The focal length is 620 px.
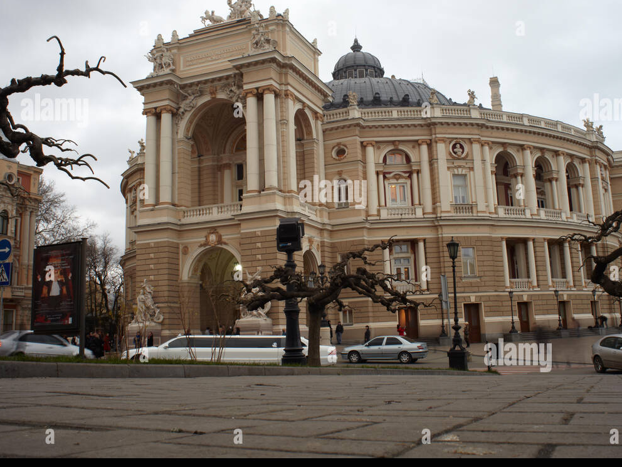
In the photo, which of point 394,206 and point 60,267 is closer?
point 60,267

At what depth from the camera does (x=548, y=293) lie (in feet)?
135

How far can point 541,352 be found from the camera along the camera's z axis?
111ft

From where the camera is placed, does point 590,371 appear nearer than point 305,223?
Yes

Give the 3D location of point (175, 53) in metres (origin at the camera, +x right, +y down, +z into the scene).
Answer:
(-8.23, -10.91, 37.58)

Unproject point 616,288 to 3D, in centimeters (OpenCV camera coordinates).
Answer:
(865, 156, 1725)

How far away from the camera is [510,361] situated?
94.4 ft

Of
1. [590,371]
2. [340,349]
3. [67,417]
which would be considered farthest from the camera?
[340,349]

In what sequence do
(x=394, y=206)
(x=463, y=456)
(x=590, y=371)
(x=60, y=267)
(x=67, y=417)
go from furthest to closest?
(x=394, y=206)
(x=590, y=371)
(x=60, y=267)
(x=67, y=417)
(x=463, y=456)

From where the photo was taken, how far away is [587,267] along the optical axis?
143ft

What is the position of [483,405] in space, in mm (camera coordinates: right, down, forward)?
(1469, 1468, 5247)

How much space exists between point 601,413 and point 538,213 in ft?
135

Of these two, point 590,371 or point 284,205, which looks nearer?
point 590,371

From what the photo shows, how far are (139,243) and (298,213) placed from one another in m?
9.59

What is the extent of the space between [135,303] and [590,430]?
115 ft

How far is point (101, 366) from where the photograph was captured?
1028cm

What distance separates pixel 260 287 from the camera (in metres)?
20.6

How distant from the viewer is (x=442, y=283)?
22.6 meters

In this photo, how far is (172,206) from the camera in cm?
3578

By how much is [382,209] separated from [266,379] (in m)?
29.9

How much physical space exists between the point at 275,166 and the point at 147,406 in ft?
93.1

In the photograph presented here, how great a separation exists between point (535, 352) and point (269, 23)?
24.2 meters

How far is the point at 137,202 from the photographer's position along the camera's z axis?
4686 cm
